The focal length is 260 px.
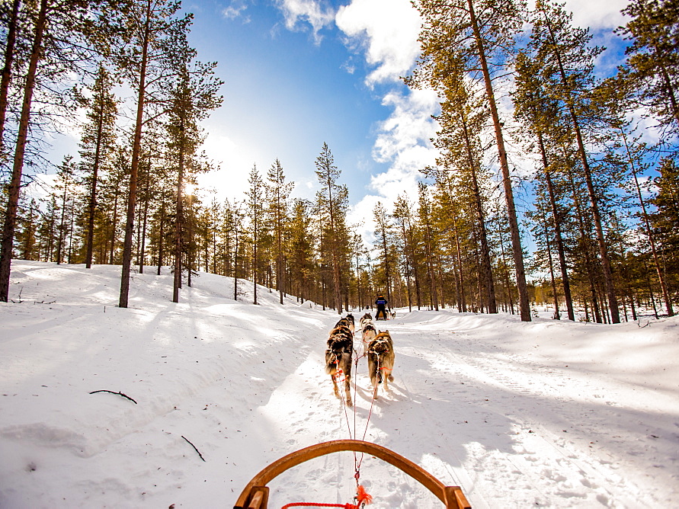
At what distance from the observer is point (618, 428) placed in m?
3.71

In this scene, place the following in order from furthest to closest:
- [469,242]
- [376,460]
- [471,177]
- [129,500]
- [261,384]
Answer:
[469,242]
[471,177]
[261,384]
[376,460]
[129,500]

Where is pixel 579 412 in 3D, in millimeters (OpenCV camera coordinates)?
(3709, 2459, 4228)

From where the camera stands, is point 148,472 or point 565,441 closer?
point 148,472

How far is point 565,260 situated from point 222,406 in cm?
2258

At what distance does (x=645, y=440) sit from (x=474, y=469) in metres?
2.29

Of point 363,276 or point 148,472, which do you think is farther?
point 363,276

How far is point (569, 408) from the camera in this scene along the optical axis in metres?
4.37

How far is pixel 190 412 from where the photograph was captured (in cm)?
404

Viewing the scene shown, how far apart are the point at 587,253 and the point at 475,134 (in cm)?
1193

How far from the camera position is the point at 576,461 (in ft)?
10.2

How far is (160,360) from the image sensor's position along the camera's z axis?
5238 mm

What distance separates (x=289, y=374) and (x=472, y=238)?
784 inches

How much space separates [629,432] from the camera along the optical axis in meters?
3.59

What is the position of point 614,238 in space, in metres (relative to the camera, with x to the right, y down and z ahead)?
(19.16, -1.08, 19.16)

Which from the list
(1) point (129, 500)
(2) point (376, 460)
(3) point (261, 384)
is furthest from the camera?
(3) point (261, 384)

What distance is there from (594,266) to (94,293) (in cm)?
3397

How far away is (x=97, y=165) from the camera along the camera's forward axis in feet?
66.8

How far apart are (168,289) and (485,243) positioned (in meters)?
25.7

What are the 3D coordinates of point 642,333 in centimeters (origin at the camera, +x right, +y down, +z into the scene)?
(696, 182, 633)

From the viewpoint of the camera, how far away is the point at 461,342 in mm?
10174

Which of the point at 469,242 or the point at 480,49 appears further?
the point at 469,242

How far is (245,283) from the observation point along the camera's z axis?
116 ft
